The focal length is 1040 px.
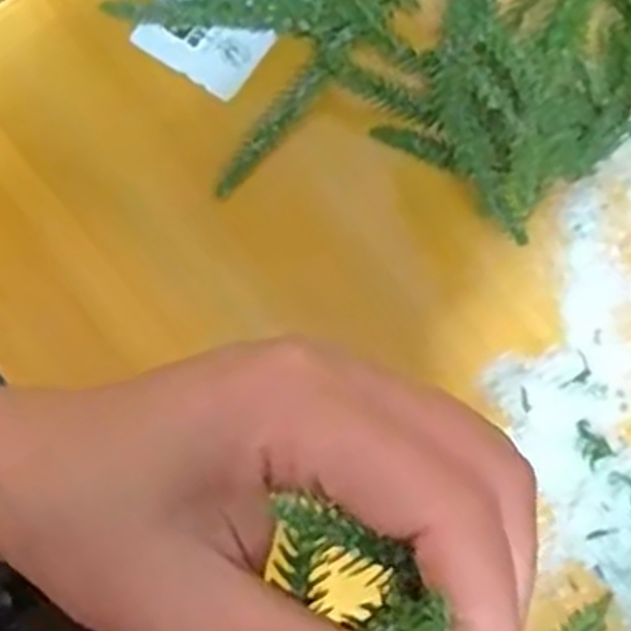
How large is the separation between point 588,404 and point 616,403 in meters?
0.011

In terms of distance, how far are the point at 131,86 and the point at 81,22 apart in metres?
0.033

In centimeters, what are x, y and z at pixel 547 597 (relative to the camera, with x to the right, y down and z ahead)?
(8.3, 10.2, 37.3)

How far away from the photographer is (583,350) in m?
0.393

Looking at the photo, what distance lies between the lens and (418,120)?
41.5cm

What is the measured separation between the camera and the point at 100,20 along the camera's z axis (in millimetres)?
417

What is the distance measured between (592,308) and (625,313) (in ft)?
0.043

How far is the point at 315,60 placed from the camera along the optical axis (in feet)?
1.330

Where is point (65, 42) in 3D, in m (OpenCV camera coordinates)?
(-0.099, -0.107, 0.412)

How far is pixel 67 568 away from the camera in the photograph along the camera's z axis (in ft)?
0.662

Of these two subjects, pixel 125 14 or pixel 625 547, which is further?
pixel 125 14

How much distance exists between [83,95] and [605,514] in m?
0.252

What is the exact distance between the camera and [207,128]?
410mm

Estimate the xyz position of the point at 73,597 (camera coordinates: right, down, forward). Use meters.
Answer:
(-0.048, 0.056, 0.203)

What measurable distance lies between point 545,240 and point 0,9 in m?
0.234

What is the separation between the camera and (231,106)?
41.3 cm

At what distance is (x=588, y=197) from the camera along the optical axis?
411 mm

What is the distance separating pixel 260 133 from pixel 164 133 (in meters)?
0.038

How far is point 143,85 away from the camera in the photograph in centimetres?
41.4
